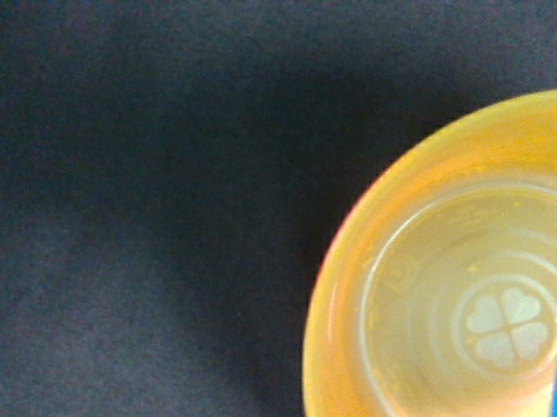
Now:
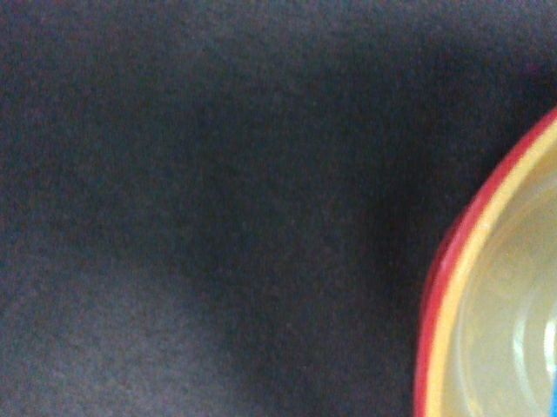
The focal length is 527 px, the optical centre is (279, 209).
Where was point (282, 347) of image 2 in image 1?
[233, 331]
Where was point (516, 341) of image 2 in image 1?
[406, 324]
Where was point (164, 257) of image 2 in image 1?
[142, 262]
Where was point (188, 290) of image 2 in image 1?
[160, 288]
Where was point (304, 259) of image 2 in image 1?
[249, 263]
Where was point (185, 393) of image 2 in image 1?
[158, 367]
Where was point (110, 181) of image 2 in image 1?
[100, 204]
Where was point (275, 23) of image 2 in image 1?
[226, 82]
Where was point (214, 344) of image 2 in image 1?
[180, 329]
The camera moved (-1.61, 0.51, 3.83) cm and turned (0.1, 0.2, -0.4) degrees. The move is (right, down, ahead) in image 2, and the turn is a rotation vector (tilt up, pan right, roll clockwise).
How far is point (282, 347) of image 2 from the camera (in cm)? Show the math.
Match in image 1: (233, 331)
Lens distortion: small
With the camera's turn undone = (233, 331) rotated by (-0.1, -0.2, 0.4) degrees = (230, 332)
Disparity in x = 230 - 282 = -52 px
Pixels from centre = 230 - 279 = -49 px
Depth = (focal length × move right - pixels from centre × move ahead) / disparity = (527 × (-1.61) - (-49) × 3.83) / (-52) = (-848.47 - (-187.67)) / (-52) = -660.8 / (-52) = 12.7 cm
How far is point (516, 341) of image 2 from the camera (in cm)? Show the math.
Match in image 1: (406, 324)
Lens distortion: small
With the camera's turn undone = (406, 324) rotated by (-0.1, -0.2, 0.4) degrees = (403, 326)
Disparity in x = 403 - 516 = -113 px
Pixels from centre = 403 - 279 = 124 px
Depth = (focal length × move right - pixels from centre × move ahead) / disparity = (527 × (-1.61) - 124 × 3.83) / (-113) = (-848.47 - 474.92) / (-113) = -1323.39 / (-113) = 11.7 cm
